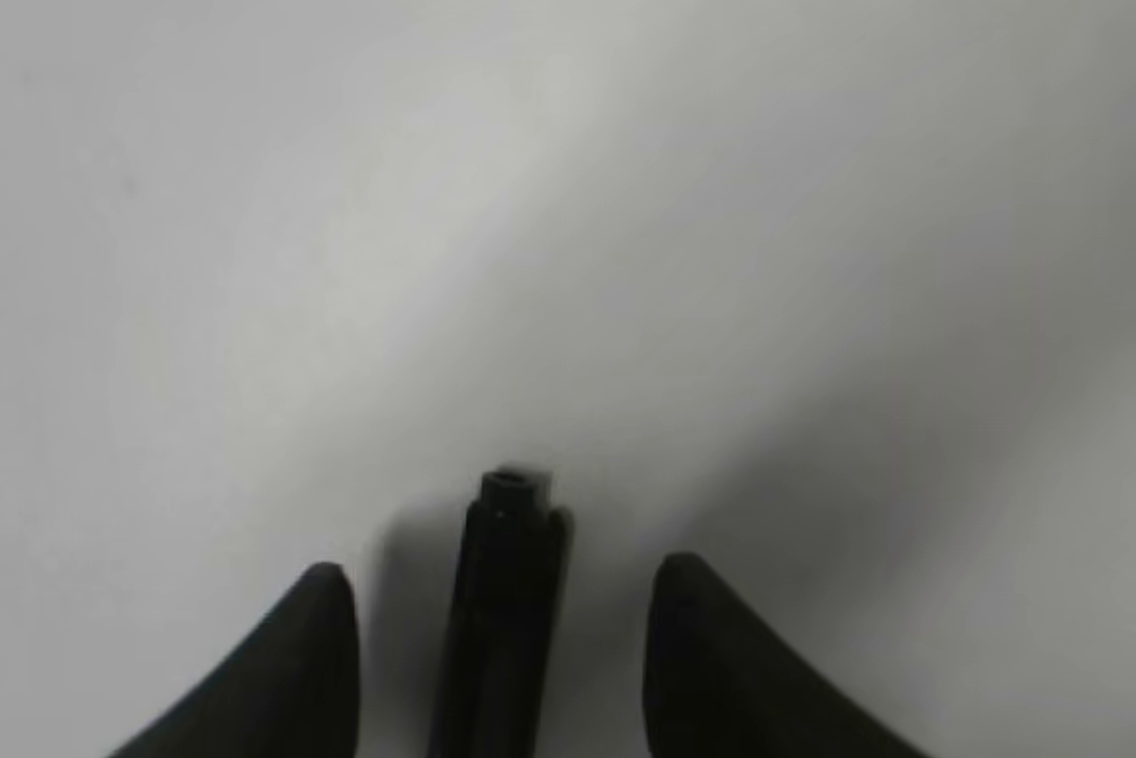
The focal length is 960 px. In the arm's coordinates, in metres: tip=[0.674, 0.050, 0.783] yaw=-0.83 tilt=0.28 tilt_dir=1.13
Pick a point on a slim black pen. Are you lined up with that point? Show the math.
Slim black pen: pixel (488, 688)
Spot straight below the gripper: (508, 618)
Offset right in the image: about -0.003 m
Offset up in the image: about -0.009 m
Image right, in the arm's axes = (cos(yaw), sin(yaw)) = (cos(-0.83), sin(-0.83)) = (0.675, -0.738)
Image up, in the arm's axes = (-sin(yaw), cos(yaw)) = (0.738, 0.675)
Move = offset right * image right + offset up * image up = -0.003 * (0.675, -0.738) + (-0.009) * (0.738, 0.675) = (-0.009, -0.004) m
Target = tip + move = (0.674, 0.050) + (-0.009, -0.004) = (0.665, 0.046) m
Distance to move = sqrt((-0.009)^2 + (-0.004)^2) = 0.010 m
Lined up (within 0.02 m)? 0.010 < 0.02, so yes
